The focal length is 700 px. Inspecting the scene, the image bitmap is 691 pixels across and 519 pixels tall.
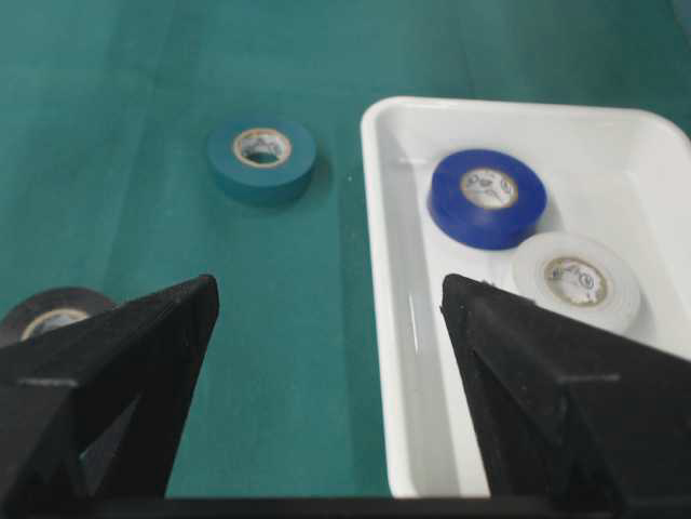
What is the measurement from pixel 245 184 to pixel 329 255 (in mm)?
68

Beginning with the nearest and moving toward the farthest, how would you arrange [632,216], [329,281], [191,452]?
1. [191,452]
2. [329,281]
3. [632,216]

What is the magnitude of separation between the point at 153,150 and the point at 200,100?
0.06 m

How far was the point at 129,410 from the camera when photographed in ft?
0.41

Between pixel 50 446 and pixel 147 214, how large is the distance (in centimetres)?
35.9

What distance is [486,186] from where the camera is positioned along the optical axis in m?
0.44

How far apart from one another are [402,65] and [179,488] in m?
0.36

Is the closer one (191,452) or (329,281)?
(191,452)

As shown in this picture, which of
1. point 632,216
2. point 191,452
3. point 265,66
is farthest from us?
point 265,66

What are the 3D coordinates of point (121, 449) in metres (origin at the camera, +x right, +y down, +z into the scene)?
(-0.038, 0.031, 0.121)

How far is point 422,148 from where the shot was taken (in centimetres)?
47.1

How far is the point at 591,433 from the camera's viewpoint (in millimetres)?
80

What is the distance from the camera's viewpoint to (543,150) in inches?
18.92

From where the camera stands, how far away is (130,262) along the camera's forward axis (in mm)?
405

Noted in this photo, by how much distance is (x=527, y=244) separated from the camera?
1.360ft

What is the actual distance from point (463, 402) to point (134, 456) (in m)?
0.27

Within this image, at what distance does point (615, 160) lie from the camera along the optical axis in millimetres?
487

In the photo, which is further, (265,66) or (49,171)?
(265,66)

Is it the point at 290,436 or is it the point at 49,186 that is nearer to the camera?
the point at 290,436

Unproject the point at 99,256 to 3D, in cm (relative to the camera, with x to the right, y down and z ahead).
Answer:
(-13.9, -0.7, 40.6)

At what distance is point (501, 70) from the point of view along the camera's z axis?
558 mm

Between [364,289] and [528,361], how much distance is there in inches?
12.15

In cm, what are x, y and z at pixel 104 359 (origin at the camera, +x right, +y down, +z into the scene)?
(-3.4, 1.3, 10.0)
